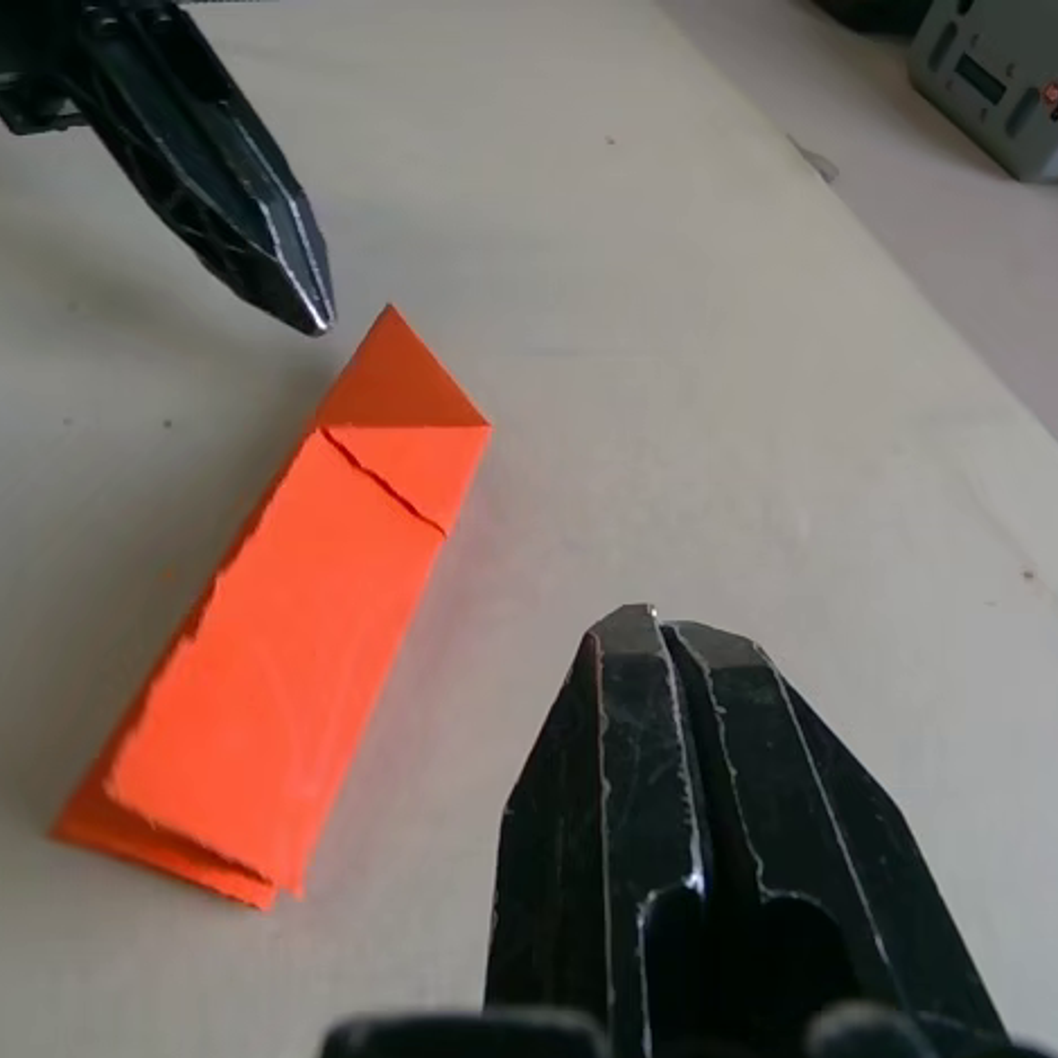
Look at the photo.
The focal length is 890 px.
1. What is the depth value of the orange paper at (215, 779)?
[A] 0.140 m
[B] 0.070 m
A
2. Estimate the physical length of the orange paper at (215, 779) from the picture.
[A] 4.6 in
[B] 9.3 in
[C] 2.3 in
A
